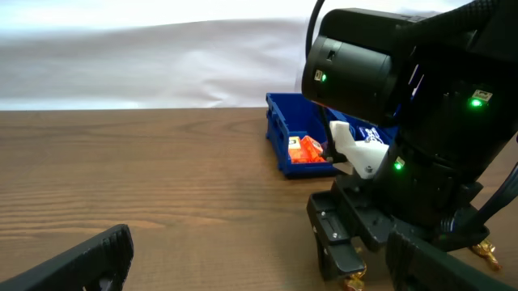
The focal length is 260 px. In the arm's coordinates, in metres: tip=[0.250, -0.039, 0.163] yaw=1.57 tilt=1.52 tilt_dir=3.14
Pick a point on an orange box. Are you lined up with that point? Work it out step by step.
Orange box: pixel (312, 145)
Spot straight below the gripper: below the picture
Gap right in the picture ≈ 0.082 m
Gap up in the picture ≈ 0.304 m
Picture right, in the arm's axes = (cos(yaw), sin(yaw)) = (cos(1.57), sin(1.57)) = (0.001, 1.000)
Picture up, in the arm's axes = (-sin(yaw), cos(yaw)) = (-1.000, 0.001)
Move = gap right · picture right + gap up · picture up = 0.082 · (0.001, 1.000) + 0.304 · (-1.000, 0.001) = (-0.304, 0.082) m
Goal = tip + move = (0.250, -0.039) + (-0.304, 0.082) = (-0.054, 0.043) m
Distance to move = √((-0.304)² + 0.082²) = 0.315 m
Lined up (within 0.02 m)? 0.315 ≥ 0.02, so no
